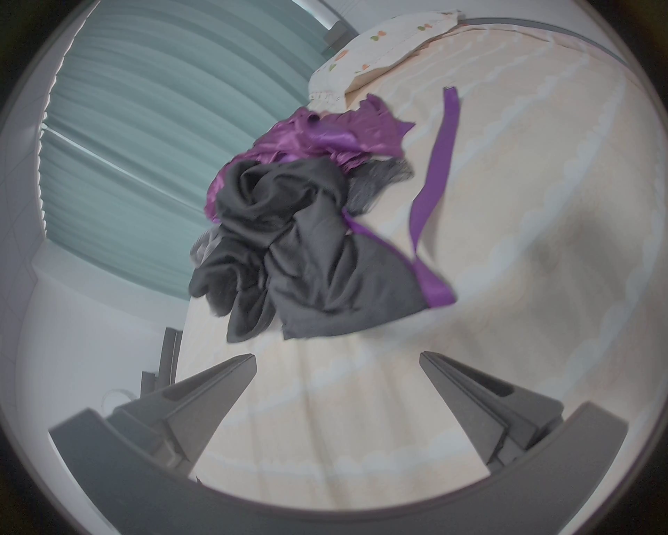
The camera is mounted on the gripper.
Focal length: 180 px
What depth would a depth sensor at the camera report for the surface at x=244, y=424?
Approx. 18.9 cm.
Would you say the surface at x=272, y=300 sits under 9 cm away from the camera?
No.
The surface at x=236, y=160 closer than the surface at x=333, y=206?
No.
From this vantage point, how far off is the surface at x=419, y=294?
Approx. 10.5 cm.
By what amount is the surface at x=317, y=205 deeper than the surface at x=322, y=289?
Approx. 3.0 cm.
